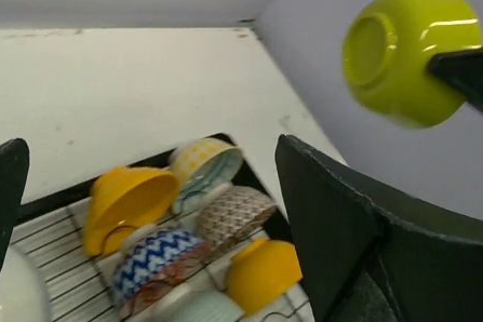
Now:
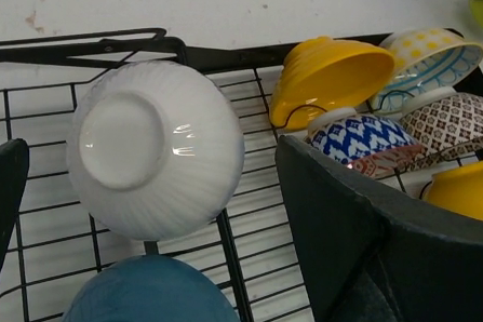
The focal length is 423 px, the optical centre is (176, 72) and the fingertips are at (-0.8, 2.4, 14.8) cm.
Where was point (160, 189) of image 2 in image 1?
out of view
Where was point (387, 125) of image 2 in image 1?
[177, 235]
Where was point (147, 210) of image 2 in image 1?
out of view
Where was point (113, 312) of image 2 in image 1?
out of view
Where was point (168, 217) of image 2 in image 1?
out of view
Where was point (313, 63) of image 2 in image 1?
[112, 194]
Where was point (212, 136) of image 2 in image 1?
[18, 303]
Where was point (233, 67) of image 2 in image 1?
[46, 210]
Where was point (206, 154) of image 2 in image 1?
out of view
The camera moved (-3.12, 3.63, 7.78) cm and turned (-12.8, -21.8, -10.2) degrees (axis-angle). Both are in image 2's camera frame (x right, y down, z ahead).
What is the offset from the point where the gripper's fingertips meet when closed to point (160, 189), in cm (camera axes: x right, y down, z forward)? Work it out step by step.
Match in image 1: out of view, so can't triangulate
Depth by eye ≈ 22.6 cm
Right of the camera = (x - centre x) · depth / focal length = (160 - 176) · 22.6 / 423 = -0.9 cm
Down from the camera = (y - centre y) · depth / focal length = (189 - 72) · 22.6 / 423 = 6.3 cm
Offset = (right, down, depth) - fingertips = (-0.9, 6.3, 22.6) - (-0.8, 2.4, 14.8) = (-0.1, 3.9, 7.8) cm
Is that point where the fingertips would close? no
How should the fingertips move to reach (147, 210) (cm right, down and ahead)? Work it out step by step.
Match in image 1: out of view, so can't triangulate
Depth by eye ≈ 23.1 cm
Right of the camera = (x - centre x) · depth / focal length = (147 - 176) · 23.1 / 423 = -1.6 cm
Down from the camera = (y - centre y) · depth / focal length = (210 - 72) · 23.1 / 423 = 7.5 cm
Offset = (right, down, depth) - fingertips = (-1.6, 7.5, 23.1) - (-0.8, 2.4, 14.8) = (-0.8, 5.1, 8.3) cm
Is that point where the fingertips would close? no
